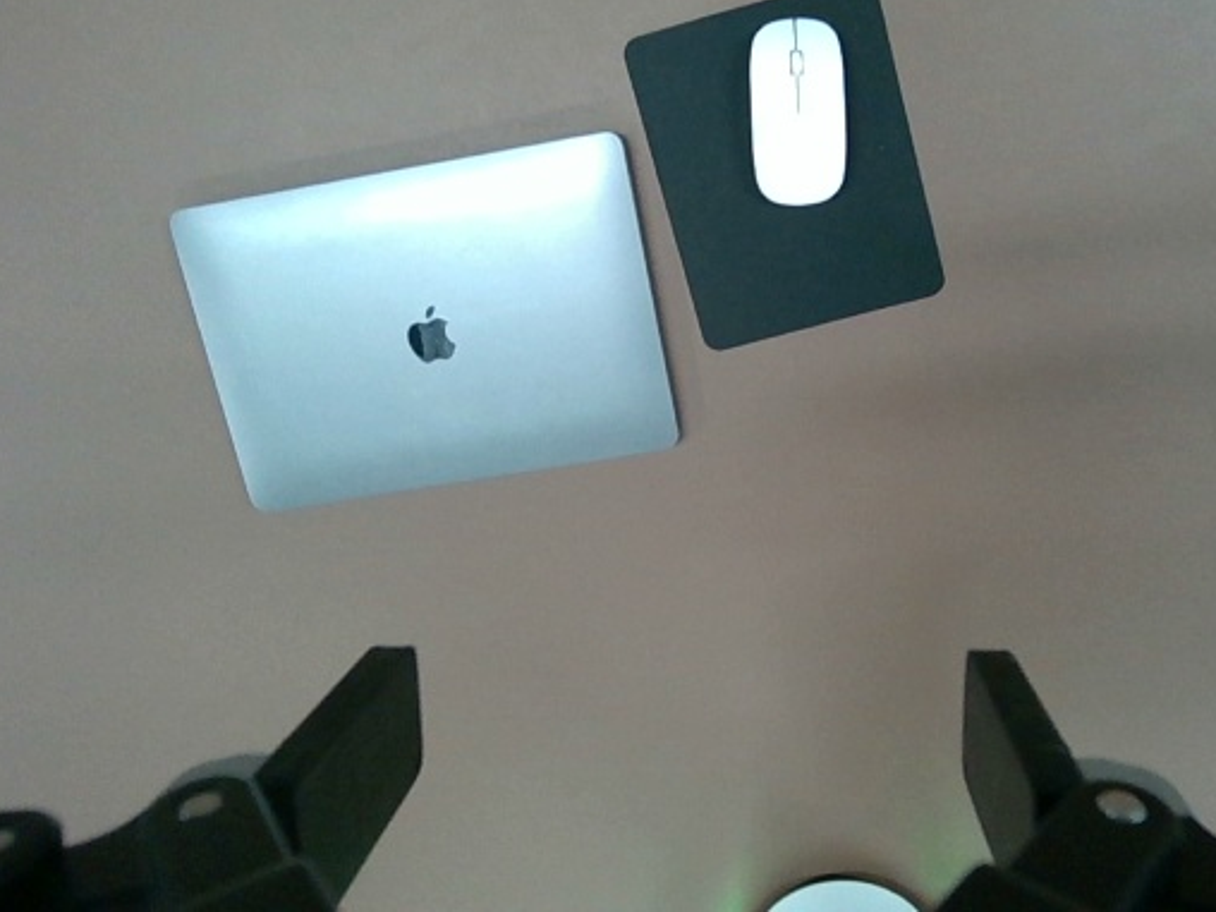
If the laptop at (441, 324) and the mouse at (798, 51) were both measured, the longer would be the laptop.
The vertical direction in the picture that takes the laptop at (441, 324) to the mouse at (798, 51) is up.
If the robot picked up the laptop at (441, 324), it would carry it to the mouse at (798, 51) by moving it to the right in the frame.
